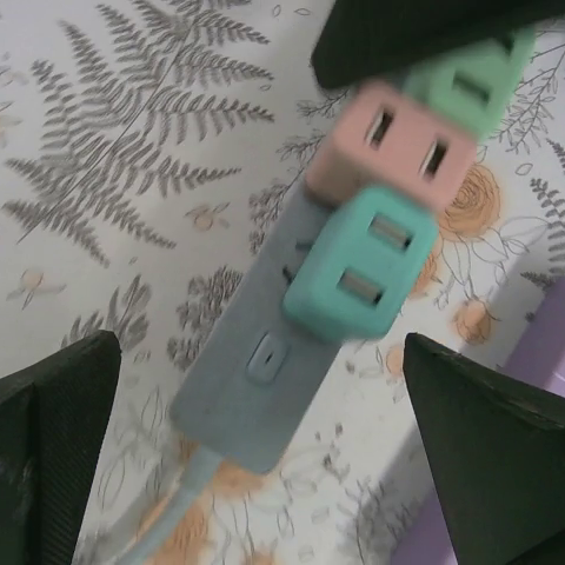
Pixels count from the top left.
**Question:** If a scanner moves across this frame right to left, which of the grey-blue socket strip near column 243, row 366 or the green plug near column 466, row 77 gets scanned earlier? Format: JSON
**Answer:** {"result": "the green plug"}

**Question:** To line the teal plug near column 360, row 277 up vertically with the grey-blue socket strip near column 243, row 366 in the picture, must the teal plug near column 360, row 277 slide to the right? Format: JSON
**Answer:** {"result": "no"}

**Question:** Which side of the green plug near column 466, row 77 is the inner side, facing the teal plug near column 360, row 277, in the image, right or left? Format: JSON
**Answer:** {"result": "left"}

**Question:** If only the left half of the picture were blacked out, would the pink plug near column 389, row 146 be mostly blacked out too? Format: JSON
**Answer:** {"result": "no"}

